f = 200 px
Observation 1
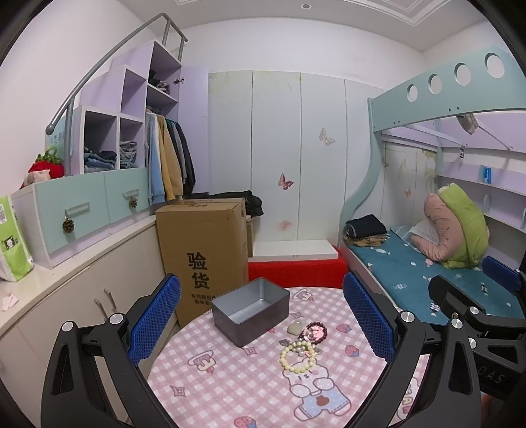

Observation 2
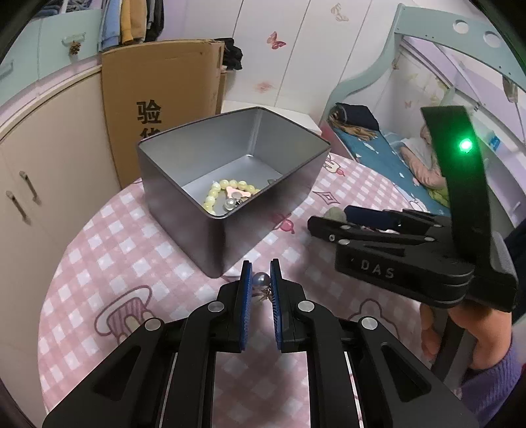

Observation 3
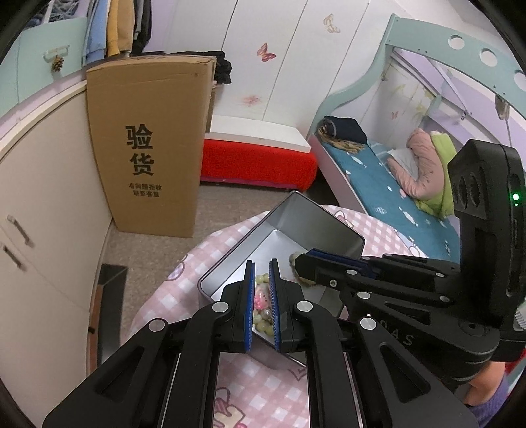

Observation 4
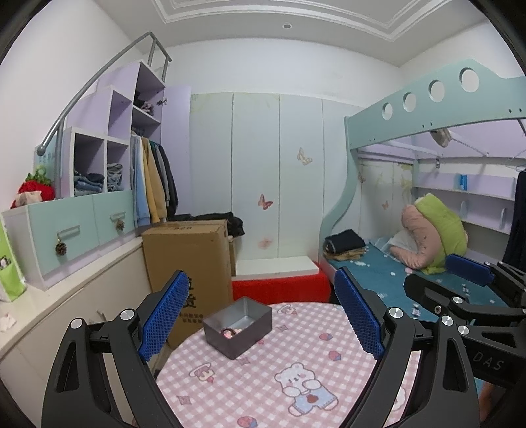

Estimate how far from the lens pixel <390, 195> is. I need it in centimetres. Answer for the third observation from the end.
27.6
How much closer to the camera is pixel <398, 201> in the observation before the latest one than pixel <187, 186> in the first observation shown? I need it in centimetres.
37.7
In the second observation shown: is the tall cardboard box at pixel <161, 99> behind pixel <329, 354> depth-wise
yes
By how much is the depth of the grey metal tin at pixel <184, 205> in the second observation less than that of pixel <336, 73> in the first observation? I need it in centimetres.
126.8
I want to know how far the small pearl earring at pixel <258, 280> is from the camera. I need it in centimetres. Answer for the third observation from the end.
12.6
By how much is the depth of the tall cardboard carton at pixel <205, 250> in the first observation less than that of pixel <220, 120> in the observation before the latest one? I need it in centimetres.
17.4
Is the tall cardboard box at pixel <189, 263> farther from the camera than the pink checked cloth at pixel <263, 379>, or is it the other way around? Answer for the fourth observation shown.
tall cardboard box
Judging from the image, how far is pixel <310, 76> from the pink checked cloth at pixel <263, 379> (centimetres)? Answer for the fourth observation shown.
214.5
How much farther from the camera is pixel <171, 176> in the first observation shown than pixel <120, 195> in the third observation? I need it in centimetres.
39.9
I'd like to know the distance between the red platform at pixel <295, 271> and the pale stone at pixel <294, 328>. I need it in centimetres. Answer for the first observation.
107.5
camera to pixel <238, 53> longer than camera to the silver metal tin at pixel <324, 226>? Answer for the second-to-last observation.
yes
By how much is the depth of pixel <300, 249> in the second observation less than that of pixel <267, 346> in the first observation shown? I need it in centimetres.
16.1
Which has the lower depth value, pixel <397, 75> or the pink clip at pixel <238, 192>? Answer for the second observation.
pink clip at pixel <238, 192>
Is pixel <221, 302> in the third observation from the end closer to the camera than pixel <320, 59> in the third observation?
yes
